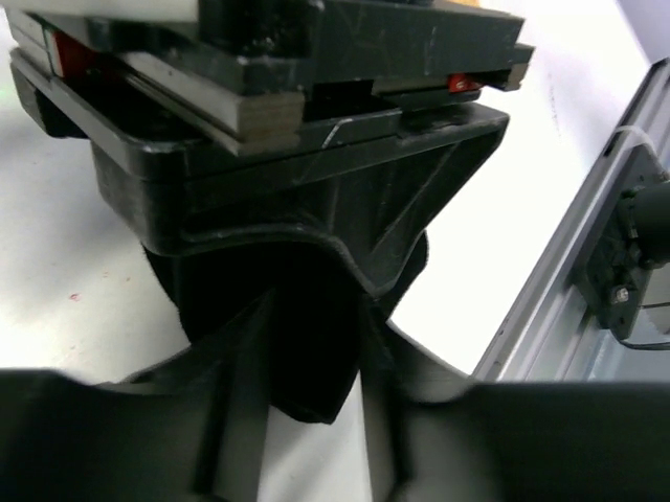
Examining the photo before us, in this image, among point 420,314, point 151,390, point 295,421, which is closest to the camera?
point 151,390

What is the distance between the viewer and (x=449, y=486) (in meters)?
0.044

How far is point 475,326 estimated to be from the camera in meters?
0.236

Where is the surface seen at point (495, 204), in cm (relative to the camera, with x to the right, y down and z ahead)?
(10.6, -3.2, 26.8)

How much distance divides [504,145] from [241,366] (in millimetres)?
261

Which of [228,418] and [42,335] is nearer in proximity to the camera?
[228,418]

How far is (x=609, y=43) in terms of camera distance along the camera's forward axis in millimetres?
420

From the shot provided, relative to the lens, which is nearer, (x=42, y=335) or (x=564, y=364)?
(x=42, y=335)

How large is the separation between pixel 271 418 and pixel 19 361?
3.50 inches

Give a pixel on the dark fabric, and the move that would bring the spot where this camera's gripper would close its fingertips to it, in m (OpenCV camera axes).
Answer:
[303, 344], offset (-0.005, 0.016, 0.000)

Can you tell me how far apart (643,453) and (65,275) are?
15.7cm

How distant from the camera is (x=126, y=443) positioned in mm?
48

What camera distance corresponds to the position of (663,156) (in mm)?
427

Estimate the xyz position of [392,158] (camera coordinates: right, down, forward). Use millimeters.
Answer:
(12, -19, 83)

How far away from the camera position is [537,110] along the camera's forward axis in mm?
319

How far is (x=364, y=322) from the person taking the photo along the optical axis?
114 millimetres

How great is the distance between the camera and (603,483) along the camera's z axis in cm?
2.9

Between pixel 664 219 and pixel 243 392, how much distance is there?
1.130ft
